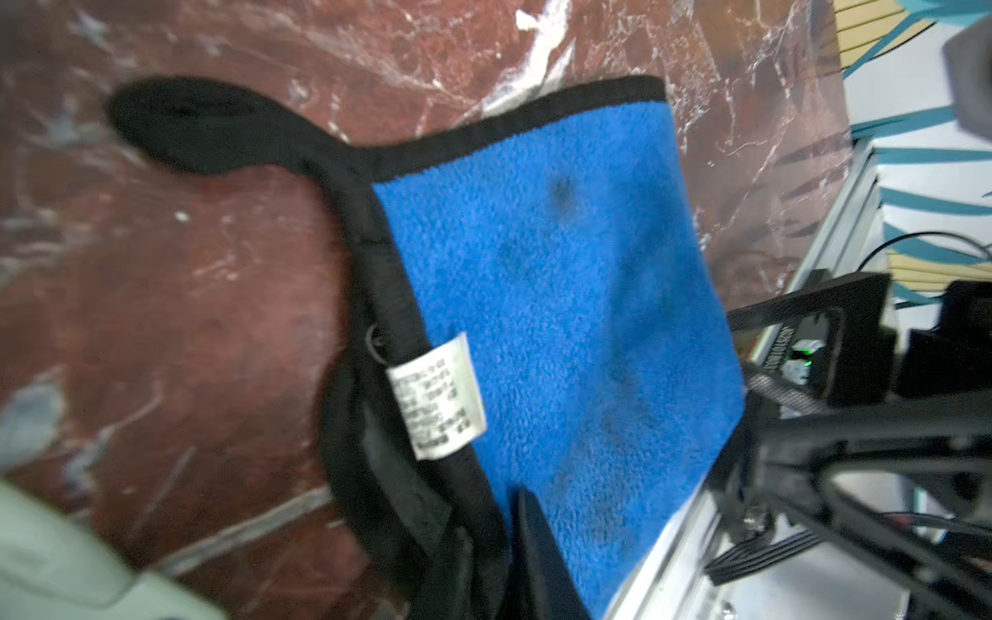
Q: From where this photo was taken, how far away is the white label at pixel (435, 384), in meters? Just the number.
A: 0.079
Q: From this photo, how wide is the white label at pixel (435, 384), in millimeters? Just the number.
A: 19
